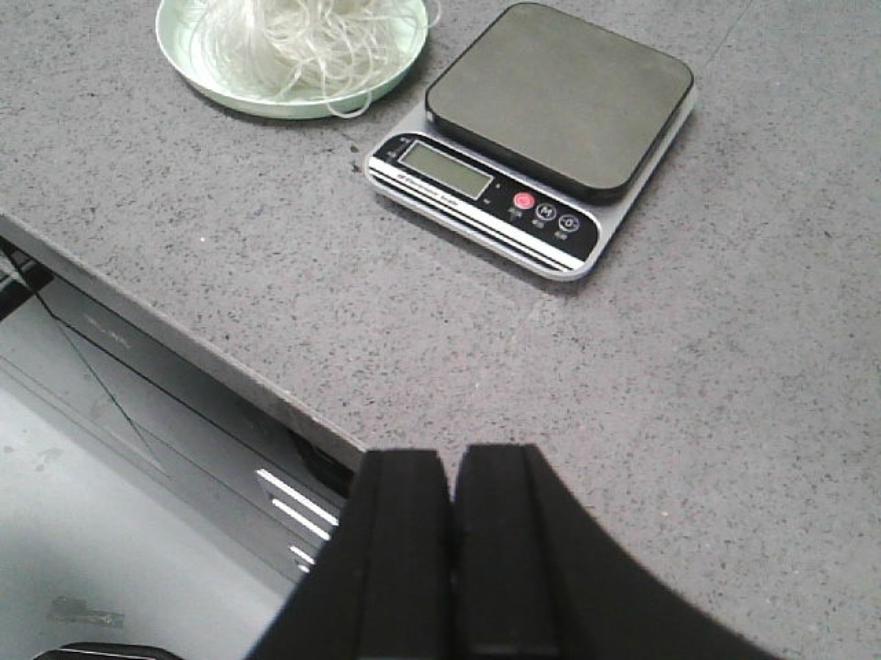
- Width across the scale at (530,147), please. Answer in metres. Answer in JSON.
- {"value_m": 0.142}
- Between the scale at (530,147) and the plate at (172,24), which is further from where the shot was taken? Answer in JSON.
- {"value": "plate"}
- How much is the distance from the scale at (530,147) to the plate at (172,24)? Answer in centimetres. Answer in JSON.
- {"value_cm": 26.5}
